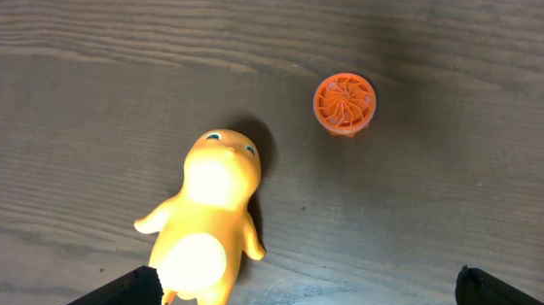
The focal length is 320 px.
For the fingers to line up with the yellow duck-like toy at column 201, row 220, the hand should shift 7.4 cm to the left.
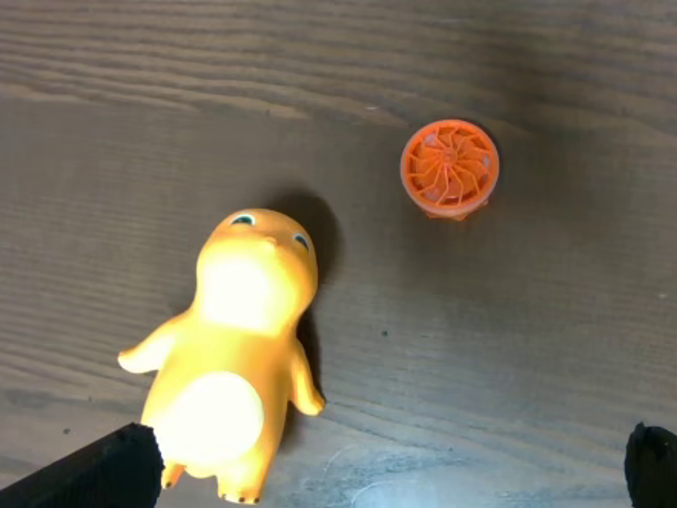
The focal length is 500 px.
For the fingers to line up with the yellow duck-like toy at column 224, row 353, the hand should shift 7.4 cm to the left.
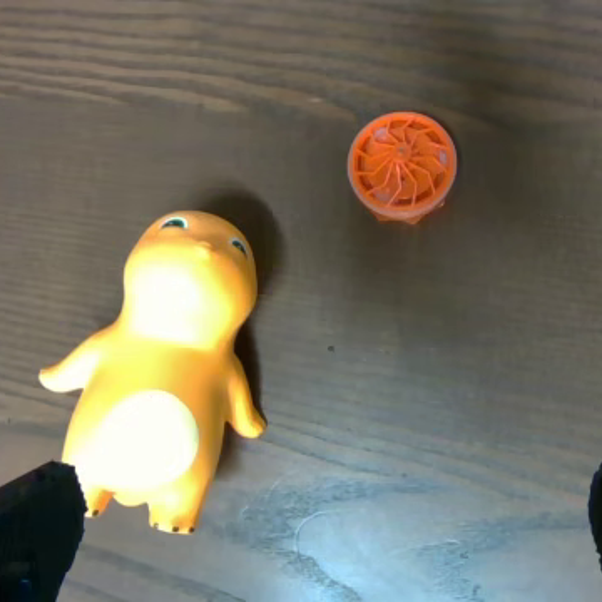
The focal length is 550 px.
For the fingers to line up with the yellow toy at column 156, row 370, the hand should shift 7.2 cm to the left.
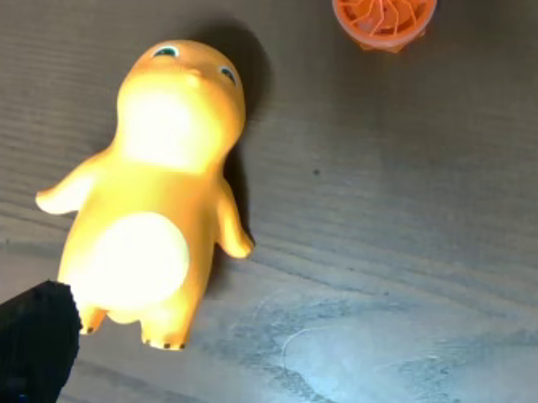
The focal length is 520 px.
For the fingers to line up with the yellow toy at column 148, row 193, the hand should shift 7.2 cm to the left.
